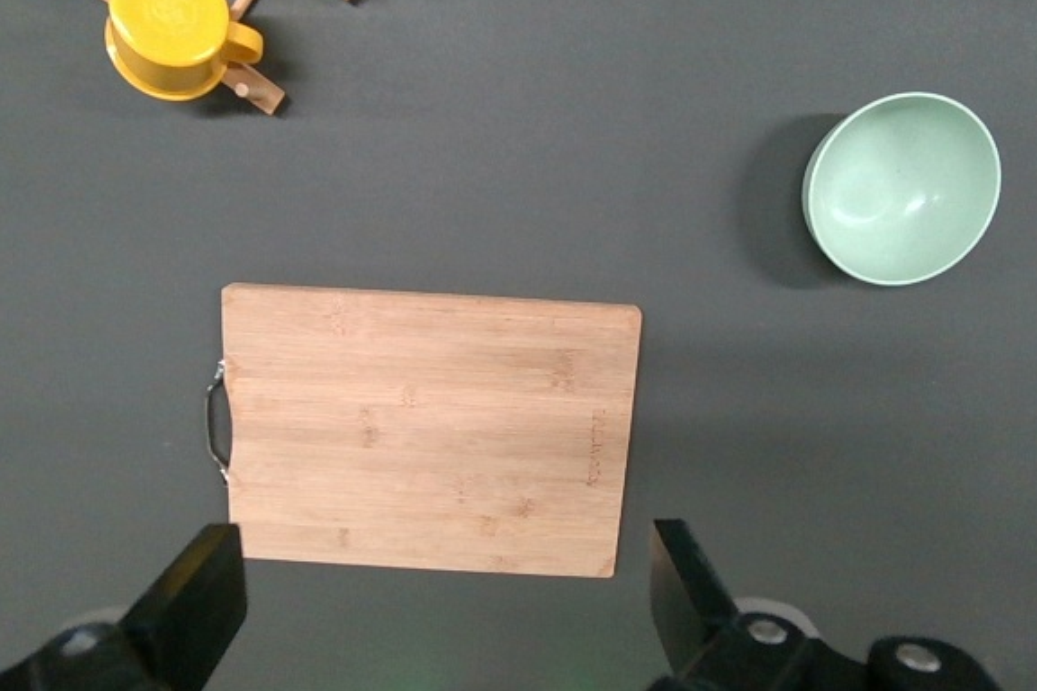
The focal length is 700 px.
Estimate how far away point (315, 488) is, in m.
0.583
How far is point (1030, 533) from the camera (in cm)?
60.1
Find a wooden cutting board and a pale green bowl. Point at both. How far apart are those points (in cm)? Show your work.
Wooden cutting board: at (418, 430), depth: about 57.1 cm
Pale green bowl: at (902, 182), depth: about 52.9 cm
Gap across the image: about 42.2 cm
Depth gap = 57.1 - 52.9 = 4.2 cm
Distance = sqrt(gap across the image^2 + depth gap^2) = sqrt(42.2^2 + 4.2^2) = 42.4 cm
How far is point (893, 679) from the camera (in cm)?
9.3
